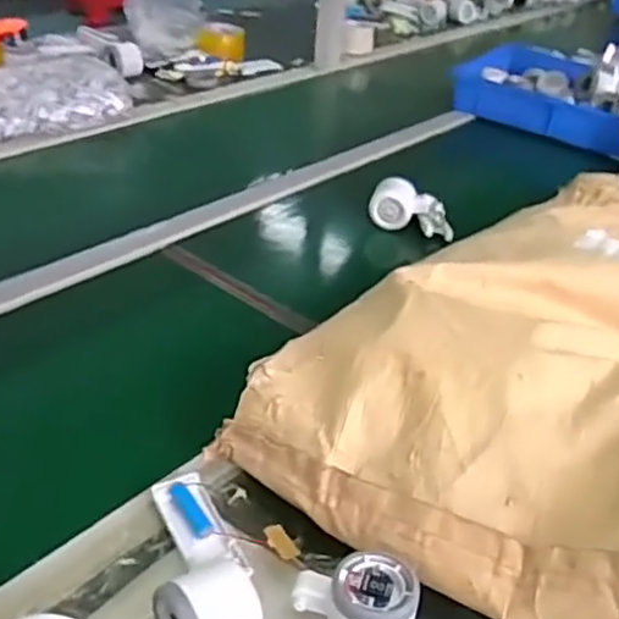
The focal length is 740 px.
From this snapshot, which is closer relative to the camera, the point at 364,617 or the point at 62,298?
the point at 364,617

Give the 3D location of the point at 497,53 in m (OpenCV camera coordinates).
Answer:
(0.384, -0.520, 1.523)

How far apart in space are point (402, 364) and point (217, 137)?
103.1cm

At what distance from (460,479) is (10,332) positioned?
1.702 feet

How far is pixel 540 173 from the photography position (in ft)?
4.441

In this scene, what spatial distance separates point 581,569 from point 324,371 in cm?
25.2

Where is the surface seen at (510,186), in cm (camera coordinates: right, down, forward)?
(37.8, -23.0, 138.6)

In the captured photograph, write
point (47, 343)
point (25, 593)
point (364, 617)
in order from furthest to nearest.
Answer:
point (47, 343)
point (25, 593)
point (364, 617)

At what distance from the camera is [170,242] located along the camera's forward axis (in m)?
0.937

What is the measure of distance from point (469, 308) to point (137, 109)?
0.794 meters

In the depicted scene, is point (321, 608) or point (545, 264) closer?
point (321, 608)

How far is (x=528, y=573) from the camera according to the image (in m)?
0.492

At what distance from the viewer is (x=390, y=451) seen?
1.840 ft

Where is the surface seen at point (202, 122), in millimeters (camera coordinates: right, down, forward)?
(-210, -365, 1487)

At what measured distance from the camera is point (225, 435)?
1.935 ft

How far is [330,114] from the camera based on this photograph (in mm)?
1587

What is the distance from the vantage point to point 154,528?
565 millimetres

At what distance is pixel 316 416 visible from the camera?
58.2 cm

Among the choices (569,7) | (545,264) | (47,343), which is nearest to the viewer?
(545,264)

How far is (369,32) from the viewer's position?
1675mm

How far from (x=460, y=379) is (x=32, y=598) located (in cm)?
34.7

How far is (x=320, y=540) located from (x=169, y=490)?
0.413ft
